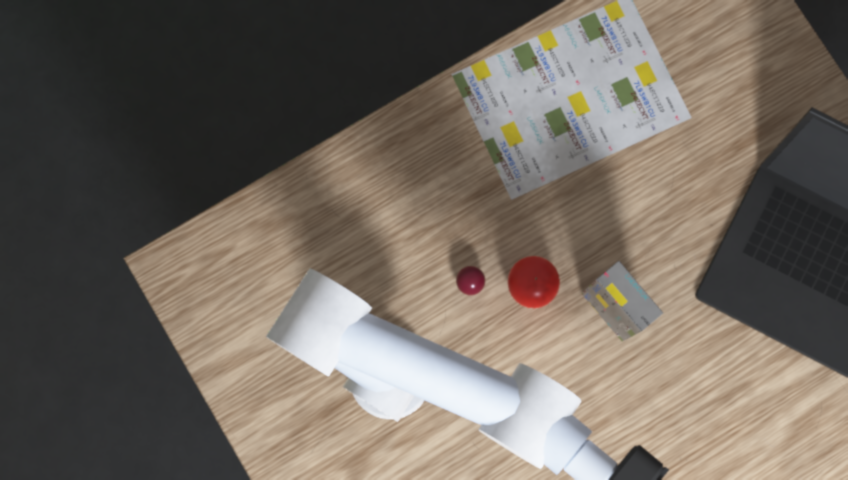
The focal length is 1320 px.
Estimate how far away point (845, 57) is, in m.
2.786
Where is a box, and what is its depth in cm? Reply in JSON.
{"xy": [622, 302], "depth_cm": 174.4}
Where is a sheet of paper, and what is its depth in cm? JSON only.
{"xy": [570, 97], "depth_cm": 196.2}
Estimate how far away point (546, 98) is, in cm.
196.2
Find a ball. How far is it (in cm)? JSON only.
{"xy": [470, 280], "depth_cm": 187.6}
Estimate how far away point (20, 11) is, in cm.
279.6
